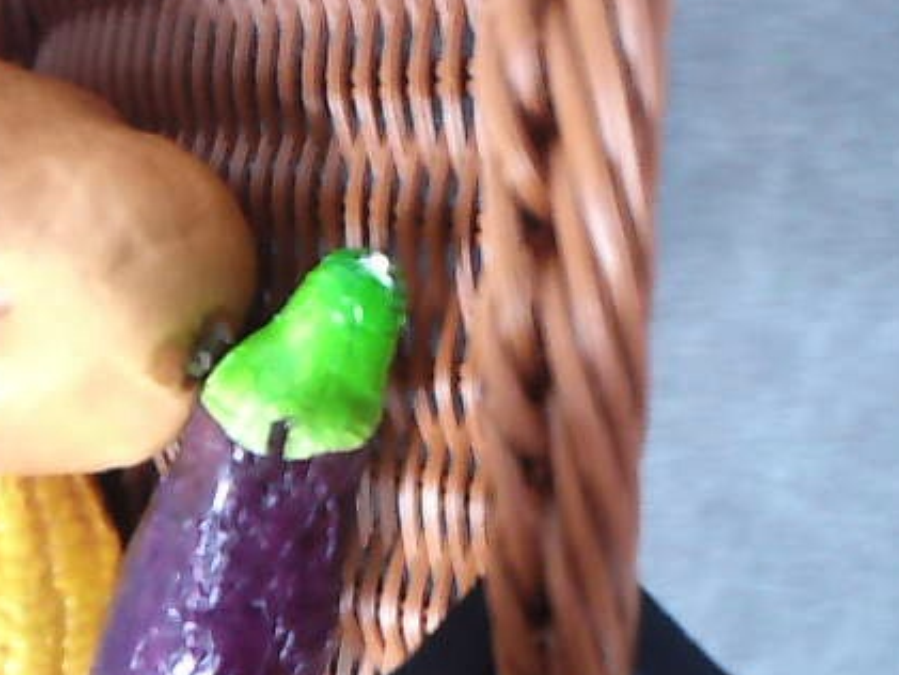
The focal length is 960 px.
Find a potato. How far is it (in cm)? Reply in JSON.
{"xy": [60, 253], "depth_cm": 14.2}
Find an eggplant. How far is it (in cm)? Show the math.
Location: (212, 658)
Edge pixels: (159, 487), (346, 530)
Apparent span = sqrt((346 - 159)^2 + (530 - 487)^2) = 192 px
Physical span ≈ 3.0 cm
Depth = focal length * physical span / apparent span = 960 * 3.0 / 192 = 15.0 cm
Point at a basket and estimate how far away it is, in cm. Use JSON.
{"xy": [415, 69], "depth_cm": 15.8}
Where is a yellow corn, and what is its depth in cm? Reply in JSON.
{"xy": [7, 560], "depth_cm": 17.0}
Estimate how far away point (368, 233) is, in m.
0.167
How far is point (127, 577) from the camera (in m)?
0.156
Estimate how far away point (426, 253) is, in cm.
16.0
